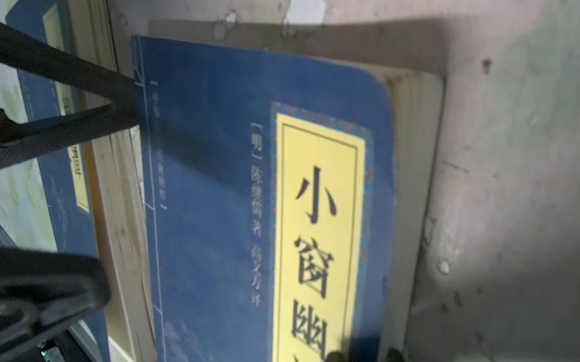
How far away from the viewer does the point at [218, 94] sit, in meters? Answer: approximately 0.111 m
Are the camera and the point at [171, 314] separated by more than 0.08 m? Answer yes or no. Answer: yes
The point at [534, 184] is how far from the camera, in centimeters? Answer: approximately 6.4 cm
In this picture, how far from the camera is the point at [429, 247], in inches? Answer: approximately 3.3 in
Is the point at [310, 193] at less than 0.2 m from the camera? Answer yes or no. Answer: yes
